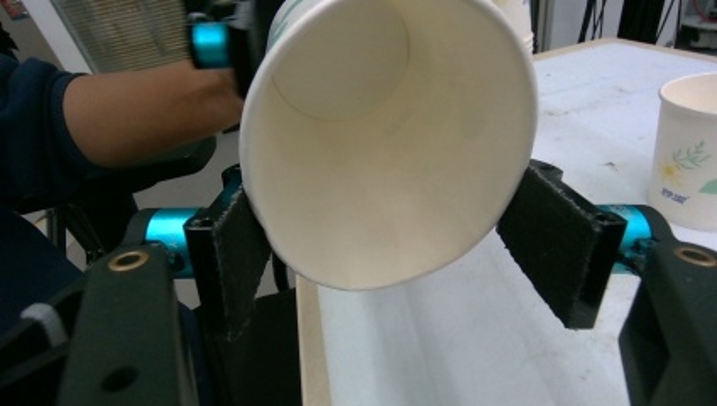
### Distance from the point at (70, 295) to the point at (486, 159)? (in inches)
Just about 4 inches.

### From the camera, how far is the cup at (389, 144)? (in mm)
129 millimeters, roughly.

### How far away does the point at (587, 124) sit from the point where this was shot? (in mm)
It's roughly 372 millimeters from the lens.

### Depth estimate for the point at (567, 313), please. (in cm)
It's 8 centimeters away.

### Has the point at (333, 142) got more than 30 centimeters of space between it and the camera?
no

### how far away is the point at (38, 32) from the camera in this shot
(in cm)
Somewhere near 205 centimeters.

